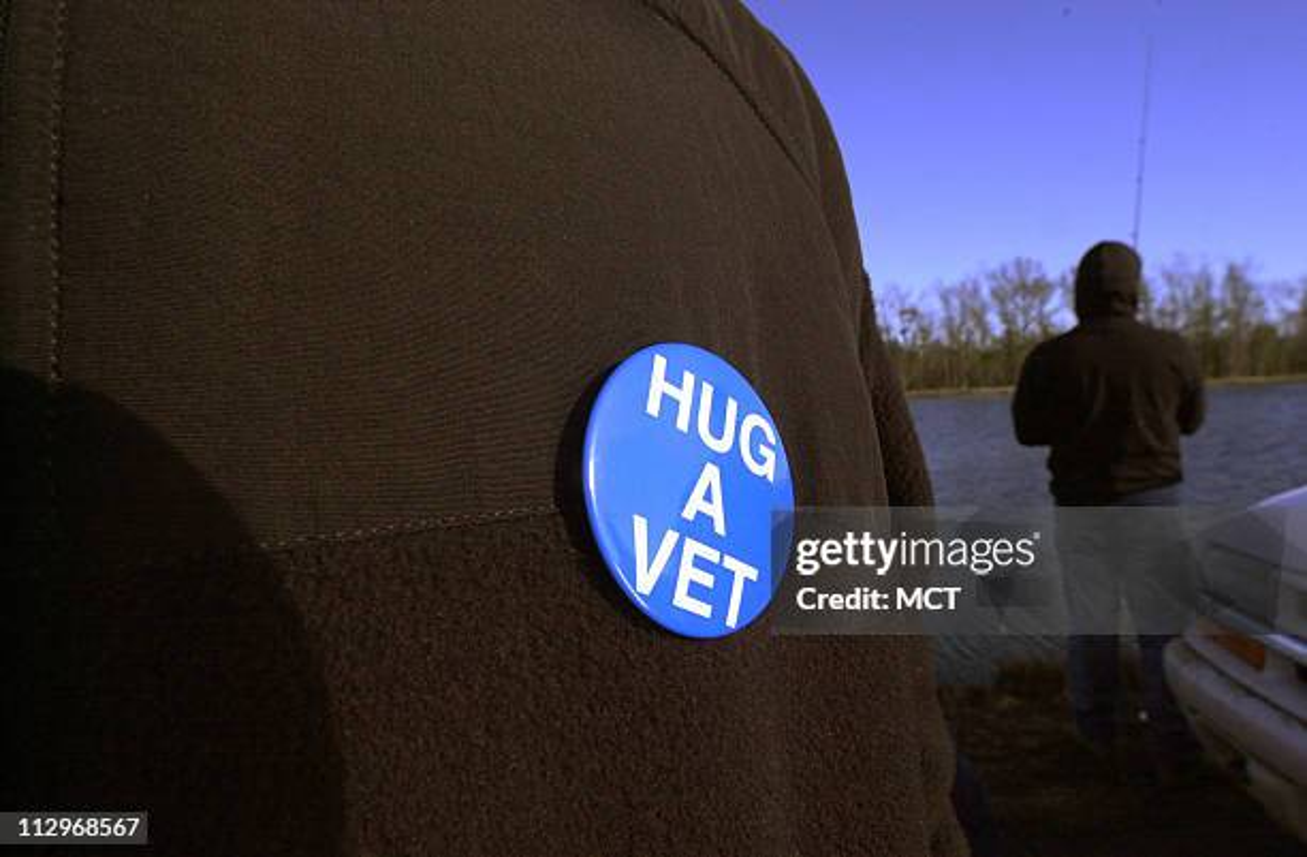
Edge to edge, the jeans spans 1.3ft.
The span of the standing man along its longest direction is 5.9ft.
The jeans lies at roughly 11.6ft from the camera.
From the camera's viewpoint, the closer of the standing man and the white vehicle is the white vehicle.
